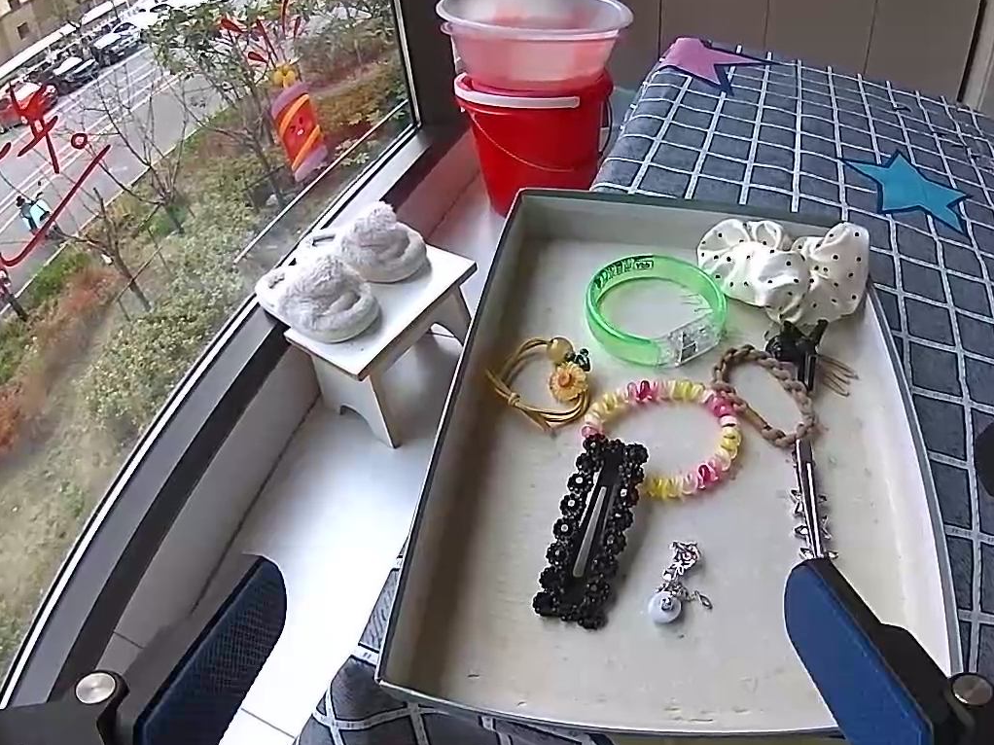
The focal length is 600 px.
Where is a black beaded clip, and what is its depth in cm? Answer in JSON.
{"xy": [605, 484], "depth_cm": 24.3}
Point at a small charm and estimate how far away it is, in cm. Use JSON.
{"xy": [664, 607], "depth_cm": 21.4}
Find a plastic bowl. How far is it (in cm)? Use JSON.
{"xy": [518, 36], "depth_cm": 95.3}
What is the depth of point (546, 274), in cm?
35.2
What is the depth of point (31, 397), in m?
0.549
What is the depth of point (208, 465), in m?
0.797
